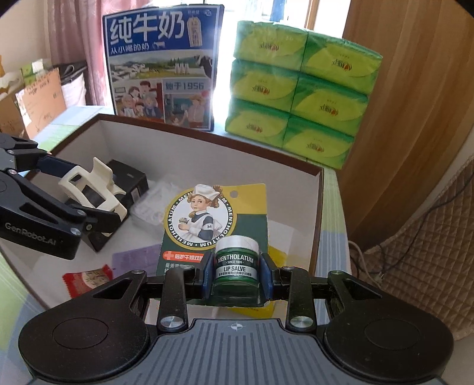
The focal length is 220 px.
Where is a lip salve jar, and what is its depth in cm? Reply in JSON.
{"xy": [236, 262], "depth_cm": 13.1}
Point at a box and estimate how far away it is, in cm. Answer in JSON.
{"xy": [326, 103], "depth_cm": 34.9}
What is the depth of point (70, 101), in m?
1.049
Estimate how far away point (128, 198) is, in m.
0.292
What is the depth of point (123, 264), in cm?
25.2
